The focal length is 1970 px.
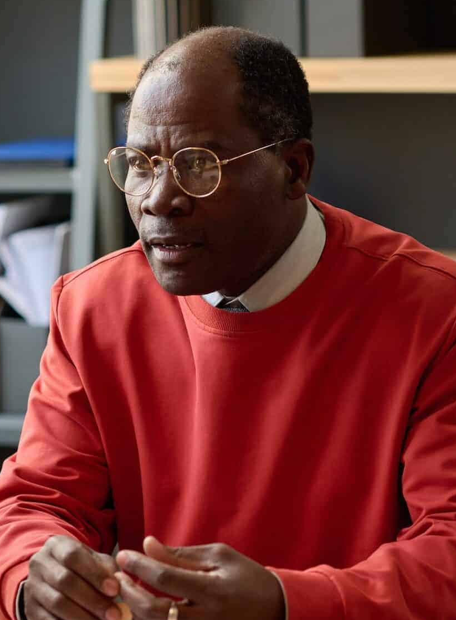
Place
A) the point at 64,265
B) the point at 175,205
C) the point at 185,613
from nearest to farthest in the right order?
1. the point at 185,613
2. the point at 175,205
3. the point at 64,265

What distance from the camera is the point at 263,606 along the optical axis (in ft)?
6.10

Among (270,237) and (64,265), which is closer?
(270,237)

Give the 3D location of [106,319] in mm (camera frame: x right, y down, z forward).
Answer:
(-163, 13, 2633)

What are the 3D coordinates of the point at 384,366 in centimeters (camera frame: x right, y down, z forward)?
(19, 7, 238)

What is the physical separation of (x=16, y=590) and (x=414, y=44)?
2.20m

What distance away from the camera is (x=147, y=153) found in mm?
2354

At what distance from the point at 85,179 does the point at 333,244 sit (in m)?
1.67

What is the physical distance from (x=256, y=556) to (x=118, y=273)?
18.9 inches

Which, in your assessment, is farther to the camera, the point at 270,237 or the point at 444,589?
the point at 270,237

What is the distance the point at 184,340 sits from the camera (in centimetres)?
257

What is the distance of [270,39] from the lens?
247cm

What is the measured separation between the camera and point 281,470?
7.91 feet

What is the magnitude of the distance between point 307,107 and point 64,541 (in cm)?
76

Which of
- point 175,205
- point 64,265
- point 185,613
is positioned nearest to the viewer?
point 185,613

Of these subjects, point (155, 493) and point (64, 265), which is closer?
point (155, 493)

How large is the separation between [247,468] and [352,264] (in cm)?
29

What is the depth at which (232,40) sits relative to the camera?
2391 millimetres

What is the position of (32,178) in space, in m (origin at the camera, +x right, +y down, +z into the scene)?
(-0.42, -0.28, 4.23)

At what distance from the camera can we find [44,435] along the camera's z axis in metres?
2.52

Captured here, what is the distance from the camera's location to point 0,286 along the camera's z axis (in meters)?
4.30

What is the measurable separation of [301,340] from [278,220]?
157 mm

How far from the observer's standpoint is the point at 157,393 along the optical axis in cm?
255
